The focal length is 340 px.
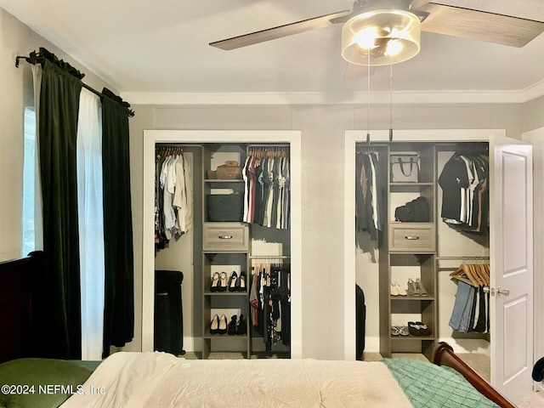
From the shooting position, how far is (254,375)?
1.54 m

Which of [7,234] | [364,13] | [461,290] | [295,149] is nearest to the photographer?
[364,13]

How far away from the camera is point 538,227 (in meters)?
2.63

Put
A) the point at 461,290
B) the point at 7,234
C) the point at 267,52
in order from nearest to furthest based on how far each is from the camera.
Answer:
the point at 7,234, the point at 267,52, the point at 461,290

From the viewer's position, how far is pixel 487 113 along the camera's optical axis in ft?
9.02

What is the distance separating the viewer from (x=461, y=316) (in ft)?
10.6

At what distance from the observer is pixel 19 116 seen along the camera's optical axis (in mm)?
1647

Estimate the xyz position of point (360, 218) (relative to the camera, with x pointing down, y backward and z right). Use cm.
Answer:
(14, -317, 82)

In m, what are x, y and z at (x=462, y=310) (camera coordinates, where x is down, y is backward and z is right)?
(1.00, -3.23, 1.79)

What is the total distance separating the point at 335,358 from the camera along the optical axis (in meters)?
2.76

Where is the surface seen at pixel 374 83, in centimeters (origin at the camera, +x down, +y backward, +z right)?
(-89, -254, 76)

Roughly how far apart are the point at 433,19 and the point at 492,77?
169cm

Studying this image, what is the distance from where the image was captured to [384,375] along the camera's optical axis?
154cm

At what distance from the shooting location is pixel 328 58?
2096mm

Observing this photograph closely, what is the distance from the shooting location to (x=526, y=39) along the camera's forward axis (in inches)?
45.9

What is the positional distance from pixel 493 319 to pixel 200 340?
2.65 metres

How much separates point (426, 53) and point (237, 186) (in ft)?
6.91

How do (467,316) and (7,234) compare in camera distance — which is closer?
(7,234)

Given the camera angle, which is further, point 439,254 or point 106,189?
point 439,254

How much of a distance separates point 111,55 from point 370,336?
341 centimetres

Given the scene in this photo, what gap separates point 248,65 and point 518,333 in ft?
8.89

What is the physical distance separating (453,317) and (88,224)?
3260 mm

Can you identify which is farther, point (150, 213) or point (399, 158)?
point (399, 158)
